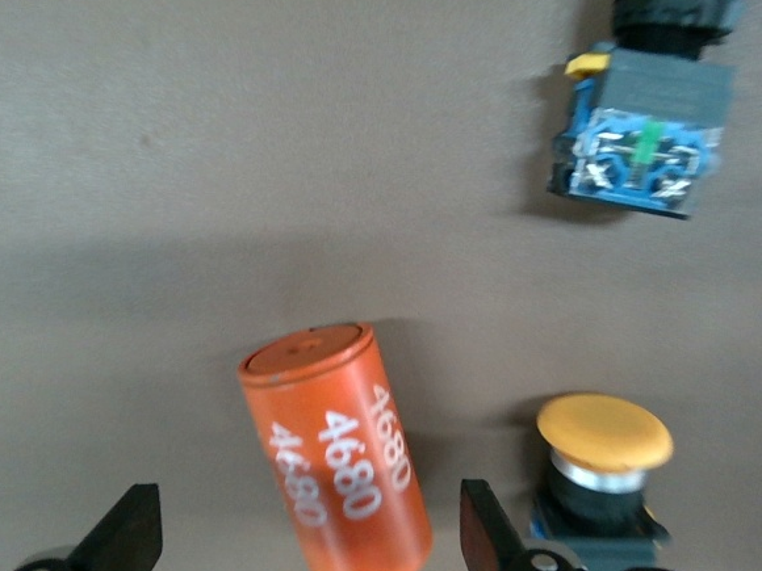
Input: Seen by the camera, which item is not farther right, the orange cylinder at (319,399) or the yellow-capped button at (606,433)?
Output: the orange cylinder
Input: Suppose the yellow-capped button at (606,433) is dragged straight away from the orange cylinder at (319,399). Which way does it move in the camera's view, right or left?
Output: right
